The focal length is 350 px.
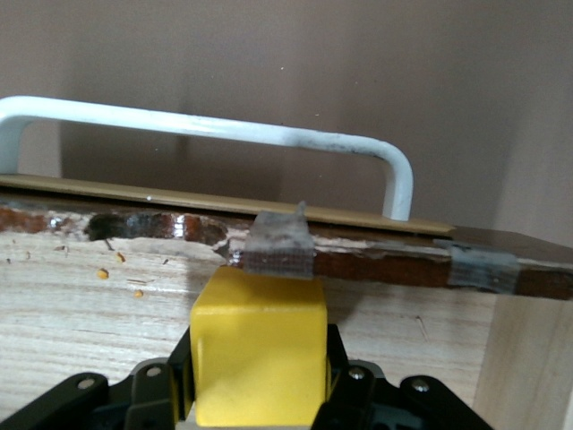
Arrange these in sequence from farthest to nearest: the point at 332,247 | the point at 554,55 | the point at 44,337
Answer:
the point at 554,55 > the point at 44,337 > the point at 332,247

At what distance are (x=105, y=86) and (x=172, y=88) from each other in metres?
0.05

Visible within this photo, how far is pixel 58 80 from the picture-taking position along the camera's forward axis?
26.4 cm

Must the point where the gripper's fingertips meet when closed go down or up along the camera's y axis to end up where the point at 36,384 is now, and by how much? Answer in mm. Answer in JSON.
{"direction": "down", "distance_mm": 30}

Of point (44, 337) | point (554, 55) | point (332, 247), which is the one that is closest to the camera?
point (332, 247)

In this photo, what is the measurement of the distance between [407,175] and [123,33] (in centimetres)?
24.4

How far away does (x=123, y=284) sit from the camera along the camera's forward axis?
0.17 meters

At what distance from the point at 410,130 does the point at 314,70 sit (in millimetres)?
89

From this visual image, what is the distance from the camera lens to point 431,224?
143 millimetres

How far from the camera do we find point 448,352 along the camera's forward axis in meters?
0.18

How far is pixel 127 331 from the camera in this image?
17.8cm

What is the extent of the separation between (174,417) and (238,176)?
0.682 feet

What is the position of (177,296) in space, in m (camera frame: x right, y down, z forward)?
(-0.056, 0.040, 0.175)

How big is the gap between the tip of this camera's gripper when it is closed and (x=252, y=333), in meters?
0.04

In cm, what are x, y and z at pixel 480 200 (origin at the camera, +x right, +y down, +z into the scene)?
(15.9, -1.3, 28.6)

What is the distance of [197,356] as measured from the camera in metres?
0.12

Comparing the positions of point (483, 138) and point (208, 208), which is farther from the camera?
point (483, 138)

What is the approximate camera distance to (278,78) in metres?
0.27

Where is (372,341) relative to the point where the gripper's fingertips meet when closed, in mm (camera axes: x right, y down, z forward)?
(54, 5, 14)

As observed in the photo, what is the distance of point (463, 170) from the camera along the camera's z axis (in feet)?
0.92

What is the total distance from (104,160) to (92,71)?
0.223ft

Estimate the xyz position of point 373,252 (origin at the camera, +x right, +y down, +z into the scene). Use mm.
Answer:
(25, 11, 103)

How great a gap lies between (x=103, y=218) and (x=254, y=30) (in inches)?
8.27

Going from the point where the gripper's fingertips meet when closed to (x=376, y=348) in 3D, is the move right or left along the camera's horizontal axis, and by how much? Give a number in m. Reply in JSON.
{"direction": "right", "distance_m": 0.056}

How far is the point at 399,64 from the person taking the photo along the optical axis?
0.26 meters

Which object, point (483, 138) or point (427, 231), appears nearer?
point (427, 231)

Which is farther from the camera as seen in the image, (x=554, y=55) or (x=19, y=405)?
(x=554, y=55)
